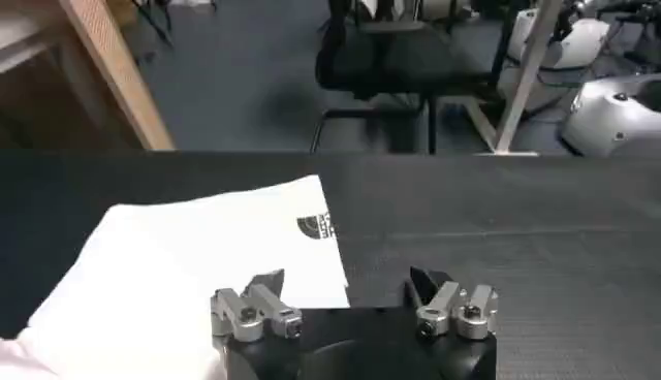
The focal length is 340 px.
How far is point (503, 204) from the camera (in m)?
0.272
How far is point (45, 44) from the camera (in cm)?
77.4
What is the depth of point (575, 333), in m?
0.197
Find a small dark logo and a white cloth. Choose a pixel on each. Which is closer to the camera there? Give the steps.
Small dark logo: pixel (315, 226), depth ≈ 26.3 cm
White cloth: pixel (120, 323), depth ≈ 21.0 cm
Comparison: 21.0 < 26.3
Answer: white cloth
